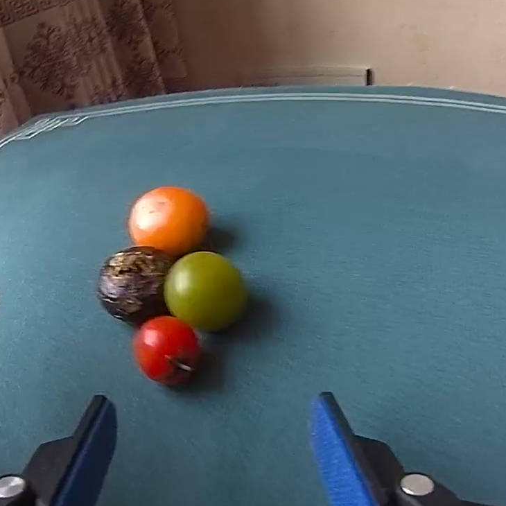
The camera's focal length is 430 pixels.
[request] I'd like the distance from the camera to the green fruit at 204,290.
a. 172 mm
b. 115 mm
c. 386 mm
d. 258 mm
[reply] a. 172 mm
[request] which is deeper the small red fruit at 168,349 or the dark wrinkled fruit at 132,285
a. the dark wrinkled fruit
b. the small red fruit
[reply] a. the dark wrinkled fruit
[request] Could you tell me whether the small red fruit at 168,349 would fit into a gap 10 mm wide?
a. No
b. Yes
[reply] a. No
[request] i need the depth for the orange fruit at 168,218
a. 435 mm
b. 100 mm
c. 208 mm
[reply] c. 208 mm
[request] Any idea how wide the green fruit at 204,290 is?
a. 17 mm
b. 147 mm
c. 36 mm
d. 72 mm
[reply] c. 36 mm
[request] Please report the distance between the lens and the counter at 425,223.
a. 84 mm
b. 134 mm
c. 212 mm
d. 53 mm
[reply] c. 212 mm
